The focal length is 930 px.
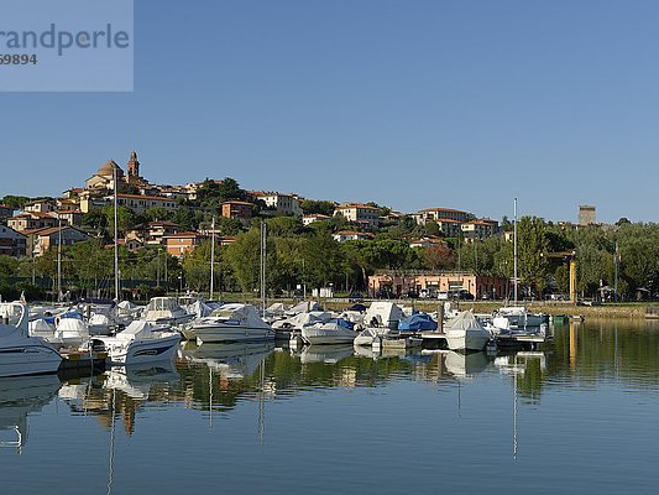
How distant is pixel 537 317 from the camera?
216ft

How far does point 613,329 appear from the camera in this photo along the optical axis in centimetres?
6582

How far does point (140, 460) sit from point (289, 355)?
2487 centimetres

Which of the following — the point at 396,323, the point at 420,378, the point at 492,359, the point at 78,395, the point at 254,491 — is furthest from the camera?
the point at 396,323

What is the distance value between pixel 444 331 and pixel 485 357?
23.6 feet

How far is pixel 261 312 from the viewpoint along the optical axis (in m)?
60.6

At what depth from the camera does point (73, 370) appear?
108 ft

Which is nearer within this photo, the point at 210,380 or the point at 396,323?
the point at 210,380

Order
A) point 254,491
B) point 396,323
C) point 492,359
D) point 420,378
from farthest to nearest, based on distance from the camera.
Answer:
point 396,323
point 492,359
point 420,378
point 254,491

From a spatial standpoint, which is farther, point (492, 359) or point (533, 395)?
point (492, 359)

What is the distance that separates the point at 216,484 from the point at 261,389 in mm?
13771

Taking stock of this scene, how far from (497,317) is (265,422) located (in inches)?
1275

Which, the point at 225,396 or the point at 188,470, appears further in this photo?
the point at 225,396

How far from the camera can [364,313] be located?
6410 centimetres

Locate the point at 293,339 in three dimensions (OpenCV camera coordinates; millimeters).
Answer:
(-1916, 4921, 49479)

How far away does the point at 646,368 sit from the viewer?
38.5 meters

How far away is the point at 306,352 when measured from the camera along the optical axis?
4602 centimetres

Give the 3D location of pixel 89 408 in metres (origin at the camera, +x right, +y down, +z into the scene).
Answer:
(-6.67, 4.49, 25.68)

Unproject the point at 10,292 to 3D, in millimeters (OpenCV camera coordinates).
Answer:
(-27165, 3846, 78599)

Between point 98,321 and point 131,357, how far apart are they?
12697 millimetres

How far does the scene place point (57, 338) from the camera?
3839cm

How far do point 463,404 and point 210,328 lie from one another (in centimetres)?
2289

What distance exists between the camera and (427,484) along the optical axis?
55.4 feet
